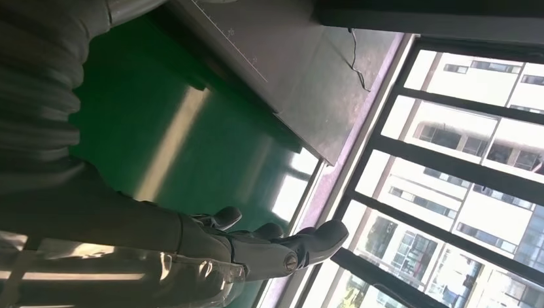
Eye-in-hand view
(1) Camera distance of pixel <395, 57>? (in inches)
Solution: It's about 95.3 inches away.
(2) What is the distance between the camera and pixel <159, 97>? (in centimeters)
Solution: Looks like 35.2 centimeters.
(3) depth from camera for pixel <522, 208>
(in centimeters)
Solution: About 186.9 centimeters from the camera.
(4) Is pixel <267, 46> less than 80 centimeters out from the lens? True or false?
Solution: true
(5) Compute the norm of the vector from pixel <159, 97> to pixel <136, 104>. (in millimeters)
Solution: ~30 millimeters
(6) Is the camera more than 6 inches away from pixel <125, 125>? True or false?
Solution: true
